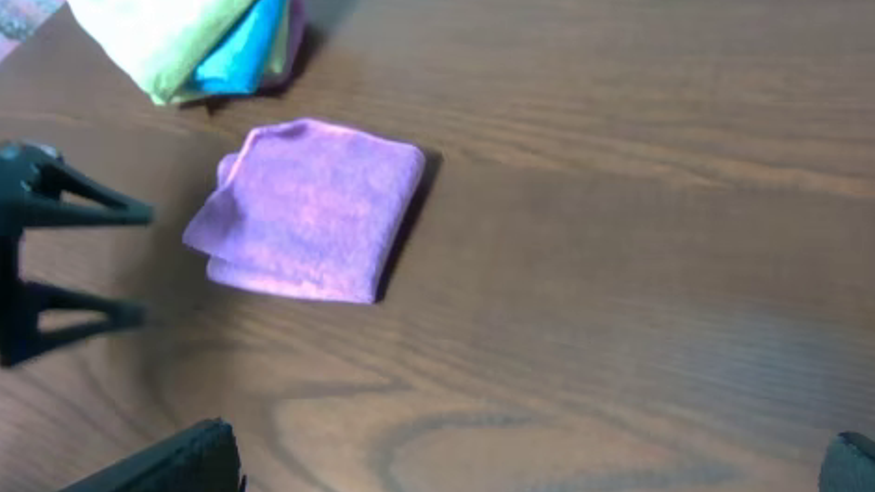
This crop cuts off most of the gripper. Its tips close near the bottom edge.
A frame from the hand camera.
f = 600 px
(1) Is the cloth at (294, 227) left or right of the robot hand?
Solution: My answer: left.
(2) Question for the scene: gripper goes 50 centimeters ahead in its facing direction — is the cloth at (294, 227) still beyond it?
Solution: No
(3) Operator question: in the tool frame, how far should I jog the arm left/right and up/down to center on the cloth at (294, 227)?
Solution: The gripper should go 16.7 centimeters to the left and 8.8 centimeters down.
